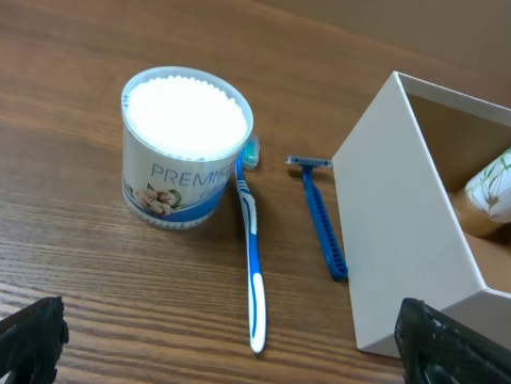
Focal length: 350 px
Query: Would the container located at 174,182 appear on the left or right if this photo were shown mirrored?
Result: Right
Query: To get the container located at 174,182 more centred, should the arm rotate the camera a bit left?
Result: Yes
